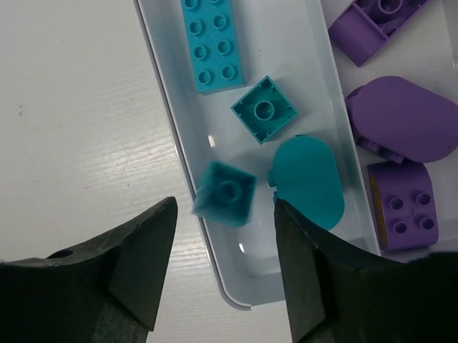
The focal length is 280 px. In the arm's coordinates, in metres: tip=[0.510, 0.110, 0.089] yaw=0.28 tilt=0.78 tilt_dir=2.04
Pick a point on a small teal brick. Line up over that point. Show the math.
Small teal brick: at (226, 194)
Going straight down, the gripper lands at: (228, 201)
Offset right in the picture ≈ -0.001 m
Offset up in the picture ≈ 0.003 m
Picture right, in the arm's axes = (cos(yaw), sin(yaw)) = (cos(0.28), sin(0.28)) = (0.961, 0.276)
Picture up, in the arm's axes = (-sin(yaw), cos(yaw)) = (-0.276, 0.961)
Move = offset right * picture right + offset up * picture up = -0.001 * (0.961, 0.276) + 0.003 * (-0.276, 0.961) = (-0.002, 0.003) m
New position = tip + move = (0.510, 0.110) + (-0.002, 0.003) = (0.508, 0.113) m
Distance to move = sqrt((-0.002)^2 + 0.003^2) = 0.004 m
Lined up to begin with (within 0.02 m)? 0.004 < 0.02, so yes
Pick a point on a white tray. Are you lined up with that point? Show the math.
White tray: at (242, 296)
Going straight down, the gripper lands at: (228, 201)
Offset right in the picture ≈ 0.003 m
Offset up in the picture ≈ -0.075 m
Picture right, in the arm's axes = (cos(yaw), sin(yaw)) = (cos(0.28), sin(0.28)) = (0.961, 0.276)
Picture up, in the arm's axes = (-sin(yaw), cos(yaw)) = (-0.276, 0.961)
Move = offset right * picture right + offset up * picture up = 0.003 * (0.961, 0.276) + (-0.075) * (-0.276, 0.961) = (0.024, -0.071) m
New position = tip + move = (0.510, 0.110) + (0.024, -0.071) = (0.534, 0.039) m
Distance to move = sqrt(0.024^2 + (-0.071)^2) = 0.075 m
Lined up (within 0.02 m)? 0.075 >= 0.02, so no
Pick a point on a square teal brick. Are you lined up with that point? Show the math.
Square teal brick: at (265, 108)
Going straight down, the gripper lands at: (228, 201)
Offset right in the picture ≈ 0.017 m
Offset up in the picture ≈ 0.055 m
Picture right, in the arm's axes = (cos(yaw), sin(yaw)) = (cos(0.28), sin(0.28)) = (0.961, 0.276)
Picture up, in the arm's axes = (-sin(yaw), cos(yaw)) = (-0.276, 0.961)
Move = offset right * picture right + offset up * picture up = 0.017 * (0.961, 0.276) + 0.055 * (-0.276, 0.961) = (0.001, 0.058) m
New position = tip + move = (0.510, 0.110) + (0.001, 0.058) = (0.511, 0.168) m
Distance to move = sqrt(0.001^2 + 0.058^2) = 0.058 m
Lined up (within 0.02 m)? 0.058 >= 0.02, so no
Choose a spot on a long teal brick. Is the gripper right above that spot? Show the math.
Long teal brick: at (212, 43)
Going straight down, the gripper lands at: (228, 201)
Offset right in the picture ≈ -0.018 m
Offset up in the picture ≈ 0.097 m
Picture right, in the arm's axes = (cos(yaw), sin(yaw)) = (cos(0.28), sin(0.28)) = (0.961, 0.276)
Picture up, in the arm's axes = (-sin(yaw), cos(yaw)) = (-0.276, 0.961)
Move = offset right * picture right + offset up * picture up = -0.018 * (0.961, 0.276) + 0.097 * (-0.276, 0.961) = (-0.044, 0.088) m
New position = tip + move = (0.510, 0.110) + (-0.044, 0.088) = (0.466, 0.198) m
Distance to move = sqrt((-0.044)^2 + 0.088^2) = 0.098 m
Lined up (within 0.02 m)? 0.098 >= 0.02, so no
